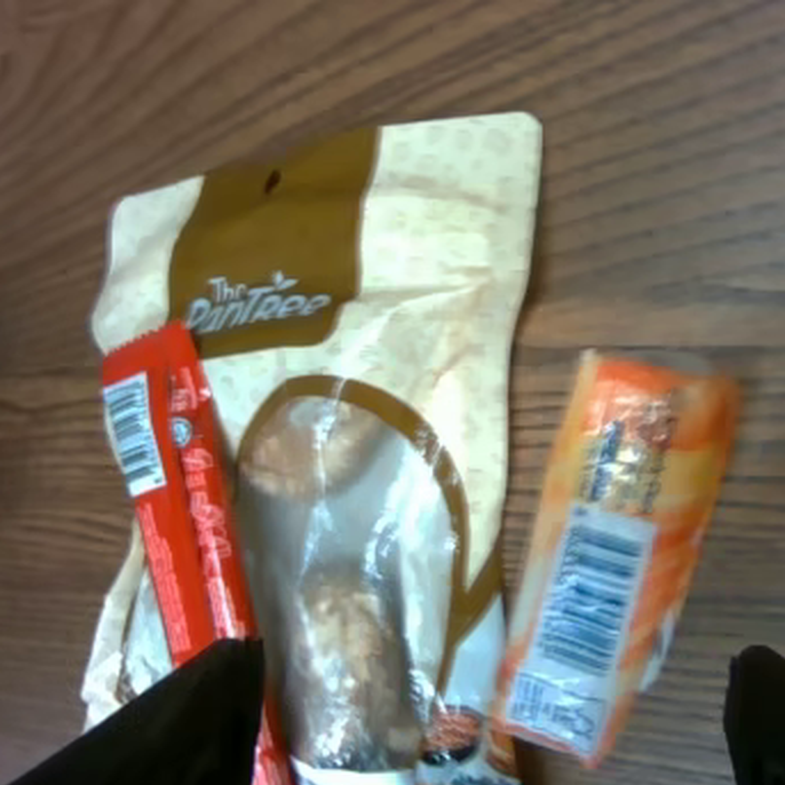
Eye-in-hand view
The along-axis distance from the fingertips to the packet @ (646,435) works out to 4.2 cm.
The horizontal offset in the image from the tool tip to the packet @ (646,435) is 2.5 cm right.
